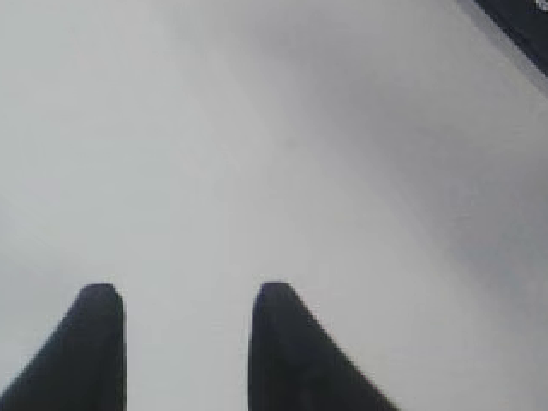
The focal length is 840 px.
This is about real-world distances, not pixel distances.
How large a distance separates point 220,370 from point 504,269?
0.575 feet

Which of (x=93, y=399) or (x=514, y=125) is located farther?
(x=514, y=125)

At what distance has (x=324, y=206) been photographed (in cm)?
55.0

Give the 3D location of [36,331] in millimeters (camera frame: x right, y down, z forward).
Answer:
(-153, 81, 540)

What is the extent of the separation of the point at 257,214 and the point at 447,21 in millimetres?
195

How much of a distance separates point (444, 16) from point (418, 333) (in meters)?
0.231

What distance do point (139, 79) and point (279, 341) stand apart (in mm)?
542

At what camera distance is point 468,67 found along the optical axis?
581 mm

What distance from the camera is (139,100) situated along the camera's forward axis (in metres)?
0.613

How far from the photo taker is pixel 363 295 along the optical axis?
1.706 feet

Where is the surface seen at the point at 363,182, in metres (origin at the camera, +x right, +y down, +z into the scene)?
(0.057, -0.015, 0.554)

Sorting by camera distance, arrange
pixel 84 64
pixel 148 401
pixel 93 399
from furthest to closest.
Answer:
1. pixel 84 64
2. pixel 148 401
3. pixel 93 399

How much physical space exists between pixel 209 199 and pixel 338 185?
0.085 meters

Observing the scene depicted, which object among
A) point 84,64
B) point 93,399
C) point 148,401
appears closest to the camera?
point 93,399

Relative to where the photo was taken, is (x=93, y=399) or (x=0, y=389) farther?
(x=0, y=389)

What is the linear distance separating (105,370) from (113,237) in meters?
0.476

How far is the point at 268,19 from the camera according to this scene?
2.060ft

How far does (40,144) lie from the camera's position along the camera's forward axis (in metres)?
0.609

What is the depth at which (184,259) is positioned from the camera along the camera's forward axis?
54.8 cm

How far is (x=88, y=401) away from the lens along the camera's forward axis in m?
0.086

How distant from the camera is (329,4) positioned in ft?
2.051

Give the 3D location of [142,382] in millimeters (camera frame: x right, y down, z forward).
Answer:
(-79, 106, 515)

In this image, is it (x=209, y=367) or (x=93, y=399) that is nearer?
(x=93, y=399)
